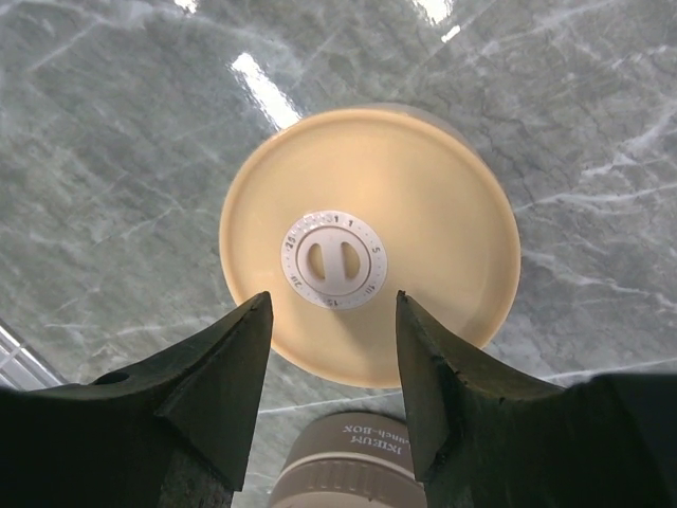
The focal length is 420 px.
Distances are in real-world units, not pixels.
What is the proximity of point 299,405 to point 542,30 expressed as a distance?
0.26 meters

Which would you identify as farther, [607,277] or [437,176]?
[607,277]

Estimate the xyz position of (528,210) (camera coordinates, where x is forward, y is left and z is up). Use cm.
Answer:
(20.7, -9.1, 2.1)

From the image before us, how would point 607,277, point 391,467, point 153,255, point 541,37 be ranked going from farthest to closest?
point 153,255 > point 391,467 > point 607,277 > point 541,37

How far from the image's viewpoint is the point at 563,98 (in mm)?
186

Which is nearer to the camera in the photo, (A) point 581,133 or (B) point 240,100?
(A) point 581,133

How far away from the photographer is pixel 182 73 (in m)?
0.22

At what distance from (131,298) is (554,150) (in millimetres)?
275

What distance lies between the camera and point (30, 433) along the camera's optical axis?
4.3cm

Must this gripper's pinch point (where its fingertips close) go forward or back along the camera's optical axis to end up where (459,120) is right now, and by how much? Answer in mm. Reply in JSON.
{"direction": "forward", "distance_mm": 49}

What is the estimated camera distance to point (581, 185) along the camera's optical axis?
0.650 ft

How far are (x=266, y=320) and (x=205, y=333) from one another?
0.04 m

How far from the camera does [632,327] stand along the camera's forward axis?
0.22 meters

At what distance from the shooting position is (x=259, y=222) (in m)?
0.16

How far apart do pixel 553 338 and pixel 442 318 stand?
0.360ft

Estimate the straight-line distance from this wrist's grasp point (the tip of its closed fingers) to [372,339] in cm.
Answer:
3.3

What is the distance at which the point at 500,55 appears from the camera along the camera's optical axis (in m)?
0.18

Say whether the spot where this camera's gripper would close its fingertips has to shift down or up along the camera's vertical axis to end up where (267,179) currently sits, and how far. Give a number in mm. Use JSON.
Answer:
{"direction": "up", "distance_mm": 45}

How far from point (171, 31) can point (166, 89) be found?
2.9 centimetres

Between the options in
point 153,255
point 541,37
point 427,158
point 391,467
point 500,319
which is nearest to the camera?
point 427,158

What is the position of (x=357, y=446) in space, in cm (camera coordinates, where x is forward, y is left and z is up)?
(24.7, -0.6, -11.6)

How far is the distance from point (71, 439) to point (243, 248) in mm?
122

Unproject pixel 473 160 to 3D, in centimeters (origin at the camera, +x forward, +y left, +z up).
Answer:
(12.9, -3.9, 2.8)

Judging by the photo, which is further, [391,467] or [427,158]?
[391,467]

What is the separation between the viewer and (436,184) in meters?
0.14

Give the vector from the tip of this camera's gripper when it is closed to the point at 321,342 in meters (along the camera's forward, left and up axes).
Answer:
(0.028, 0.006, -0.020)

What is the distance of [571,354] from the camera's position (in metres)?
0.23
